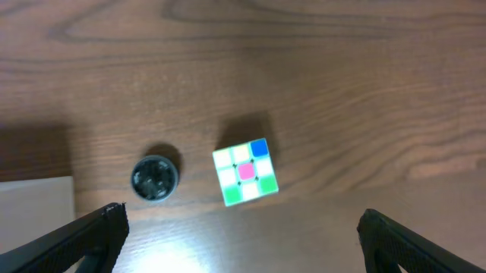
(1) Does nudging the black cap @ [156, 179] on its left side, as the camera sees it, move it farther or closer, relative to the colour cube @ [245, 172]?
Solution: closer
(2) If the photo is rotated 180 degrees, on which side of the colour cube @ [245, 172] does the black cap @ [156, 179] appear, right or left?
Solution: right
